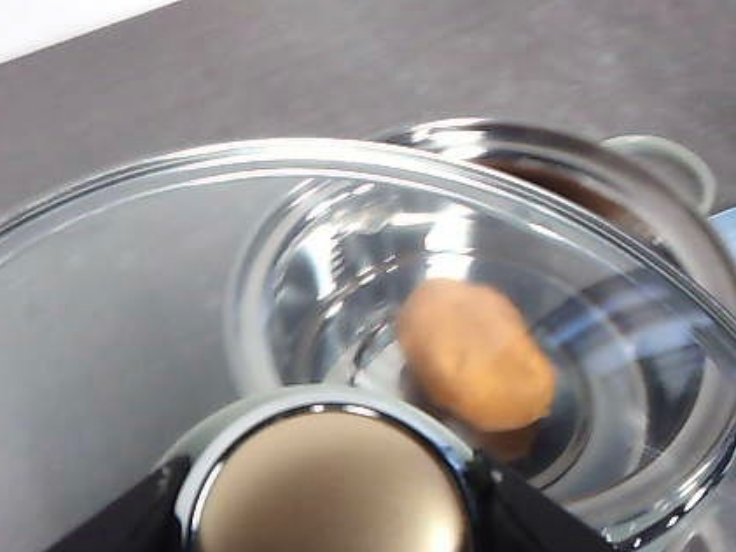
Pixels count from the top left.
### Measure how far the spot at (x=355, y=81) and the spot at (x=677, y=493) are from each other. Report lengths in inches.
Somewhere around 19.0in.

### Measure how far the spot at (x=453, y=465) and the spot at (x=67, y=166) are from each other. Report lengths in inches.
Somewhere around 24.0in.

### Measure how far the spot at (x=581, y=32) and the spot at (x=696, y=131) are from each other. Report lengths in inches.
Somewhere around 5.7in.

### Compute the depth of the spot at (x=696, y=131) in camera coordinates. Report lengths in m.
Roughly 0.629m.

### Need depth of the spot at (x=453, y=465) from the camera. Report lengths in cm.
It's 11.0cm away.

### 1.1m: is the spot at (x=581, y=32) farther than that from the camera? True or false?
False.

